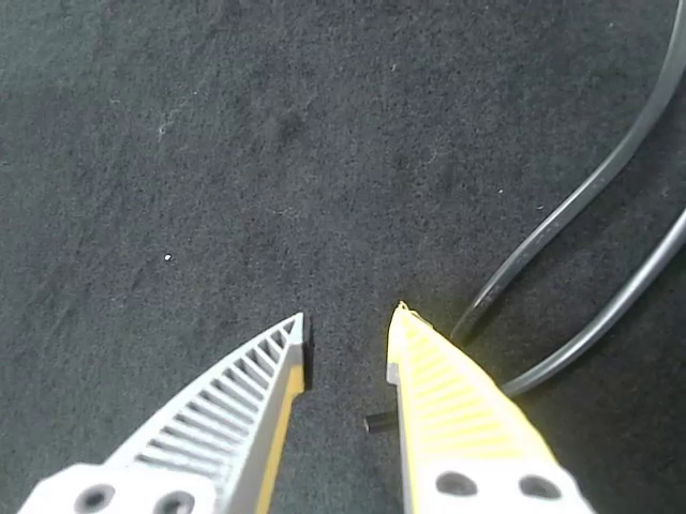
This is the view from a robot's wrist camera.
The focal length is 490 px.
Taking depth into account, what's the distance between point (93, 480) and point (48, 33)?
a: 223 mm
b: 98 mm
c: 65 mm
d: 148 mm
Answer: a
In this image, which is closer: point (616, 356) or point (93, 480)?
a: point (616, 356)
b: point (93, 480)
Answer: b
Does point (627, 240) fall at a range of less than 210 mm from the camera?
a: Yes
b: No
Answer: a
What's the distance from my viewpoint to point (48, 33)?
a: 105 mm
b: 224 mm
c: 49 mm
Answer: b
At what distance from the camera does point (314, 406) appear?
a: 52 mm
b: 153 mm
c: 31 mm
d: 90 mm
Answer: b
